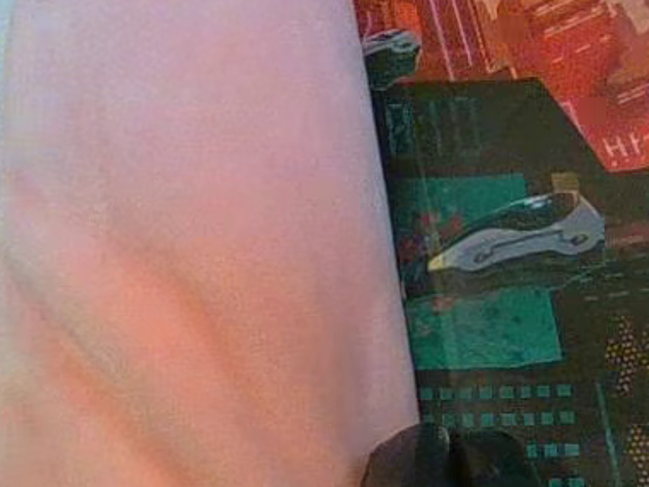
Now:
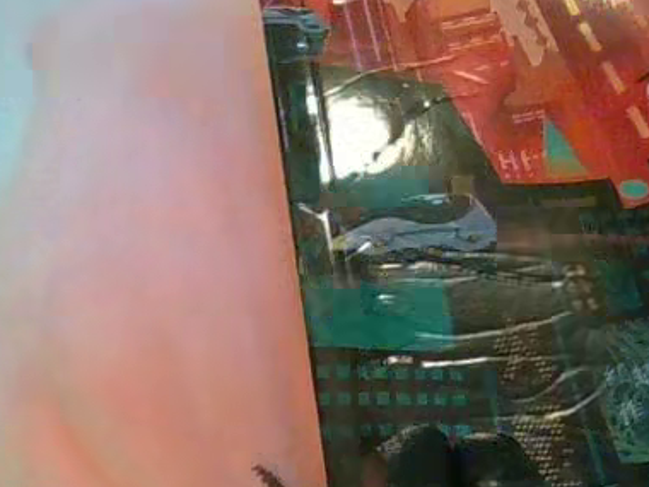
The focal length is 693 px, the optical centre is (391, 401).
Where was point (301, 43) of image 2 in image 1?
moved
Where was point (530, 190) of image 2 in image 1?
moved
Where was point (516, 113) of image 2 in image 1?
moved
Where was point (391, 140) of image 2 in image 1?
moved
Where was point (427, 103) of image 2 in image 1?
moved
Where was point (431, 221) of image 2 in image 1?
moved
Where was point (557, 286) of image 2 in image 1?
moved
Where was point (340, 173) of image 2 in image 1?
moved
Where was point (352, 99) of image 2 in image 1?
moved
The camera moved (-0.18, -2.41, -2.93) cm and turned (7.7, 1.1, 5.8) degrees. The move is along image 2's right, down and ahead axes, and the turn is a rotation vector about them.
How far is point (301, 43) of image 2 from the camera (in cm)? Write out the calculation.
Same point in image 1: it moved, so can't triangulate
Depth ≈ 13.6 cm
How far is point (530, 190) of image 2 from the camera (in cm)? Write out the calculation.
Same point in image 1: it moved, so can't triangulate
Depth ≈ 12.5 cm
